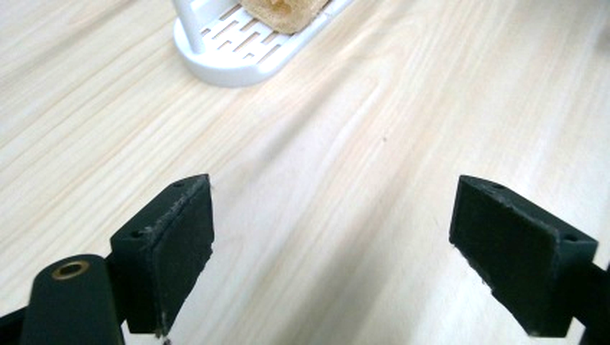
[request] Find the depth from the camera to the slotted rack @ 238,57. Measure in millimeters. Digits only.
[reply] 171
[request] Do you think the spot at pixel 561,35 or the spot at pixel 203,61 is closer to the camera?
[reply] spot at pixel 203,61
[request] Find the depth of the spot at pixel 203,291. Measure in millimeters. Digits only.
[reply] 130
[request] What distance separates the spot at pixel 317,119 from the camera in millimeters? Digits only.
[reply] 168
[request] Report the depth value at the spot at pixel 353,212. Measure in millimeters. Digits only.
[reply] 145
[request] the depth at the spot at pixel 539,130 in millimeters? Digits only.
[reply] 165
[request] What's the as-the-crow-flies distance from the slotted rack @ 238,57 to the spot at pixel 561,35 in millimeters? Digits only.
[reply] 202
